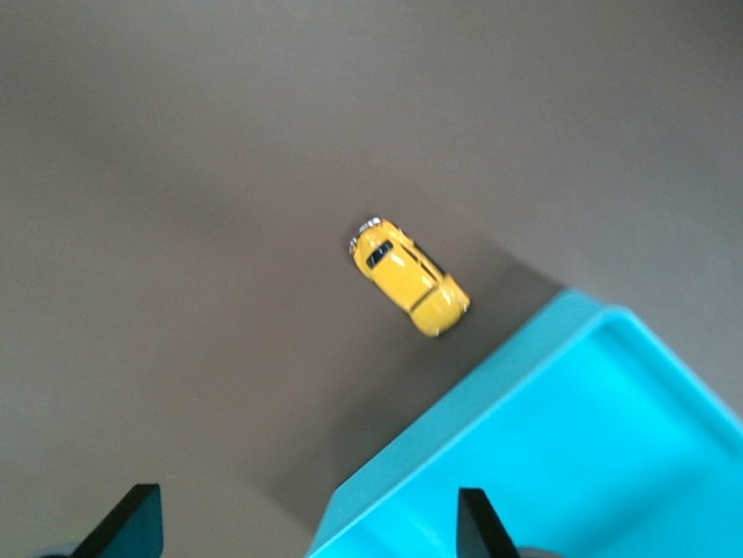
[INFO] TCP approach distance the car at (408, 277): 24.4 centimetres
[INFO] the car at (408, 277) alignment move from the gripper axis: right: 6.1 centimetres; up: 6.2 centimetres
